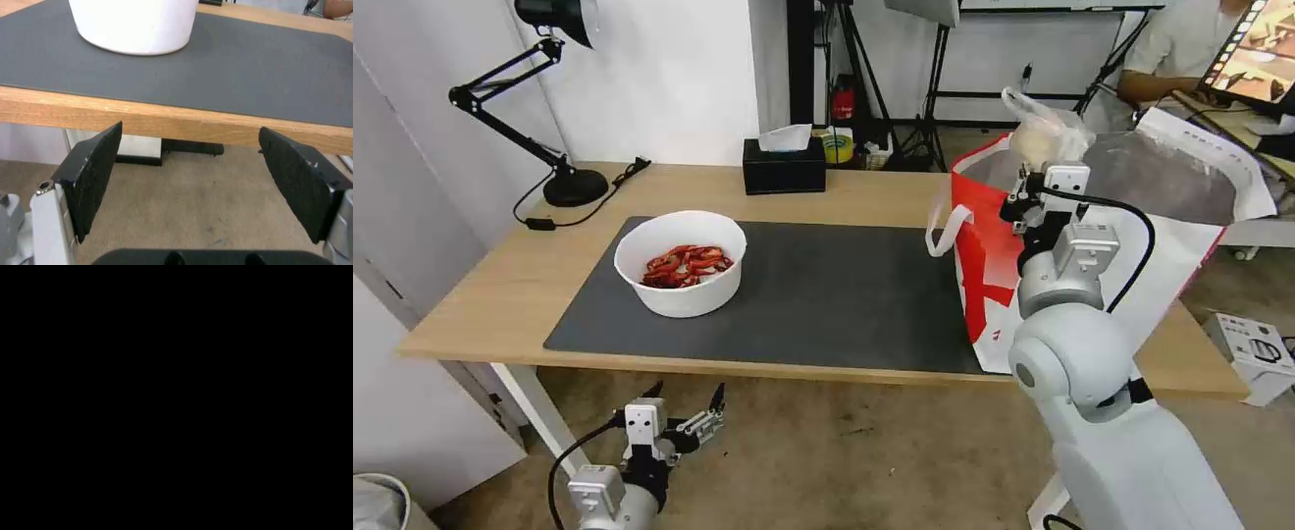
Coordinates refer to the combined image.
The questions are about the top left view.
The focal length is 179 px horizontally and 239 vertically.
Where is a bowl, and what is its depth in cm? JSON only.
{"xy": [134, 24], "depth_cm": 21.7}
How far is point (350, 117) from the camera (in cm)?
21.4
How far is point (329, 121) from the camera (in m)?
0.20
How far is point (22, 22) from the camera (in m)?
0.27
